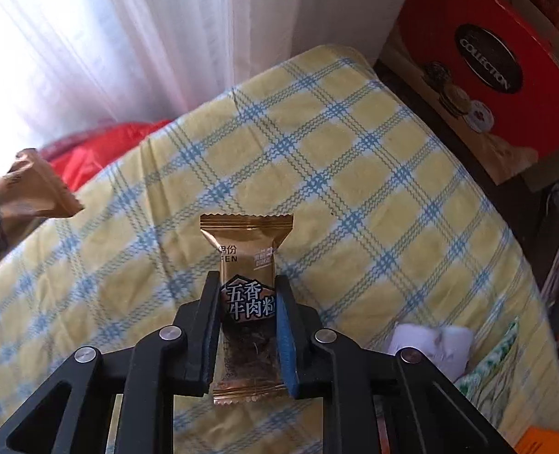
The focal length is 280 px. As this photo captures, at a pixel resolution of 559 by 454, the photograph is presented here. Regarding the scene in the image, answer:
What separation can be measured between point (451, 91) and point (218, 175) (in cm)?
39.9

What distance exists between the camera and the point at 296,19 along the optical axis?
0.550 ft

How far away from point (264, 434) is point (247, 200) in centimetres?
12.6

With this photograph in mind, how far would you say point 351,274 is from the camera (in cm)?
14.3

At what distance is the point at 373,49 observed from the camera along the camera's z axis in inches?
11.17

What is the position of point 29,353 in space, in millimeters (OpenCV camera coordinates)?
(-149, 84, 110)

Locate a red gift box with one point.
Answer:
(496, 86)

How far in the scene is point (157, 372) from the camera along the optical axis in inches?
2.41

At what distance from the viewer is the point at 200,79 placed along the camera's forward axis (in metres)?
0.24

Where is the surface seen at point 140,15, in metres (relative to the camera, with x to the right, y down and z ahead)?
(-0.110, -0.174, 0.164)

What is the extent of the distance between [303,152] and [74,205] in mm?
122

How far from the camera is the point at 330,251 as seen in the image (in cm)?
14.5

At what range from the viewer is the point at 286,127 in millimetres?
162

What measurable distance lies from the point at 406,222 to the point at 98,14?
1.004 feet

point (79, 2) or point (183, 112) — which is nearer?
point (79, 2)

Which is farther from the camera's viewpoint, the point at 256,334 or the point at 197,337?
the point at 256,334

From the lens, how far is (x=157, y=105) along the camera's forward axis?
337 mm
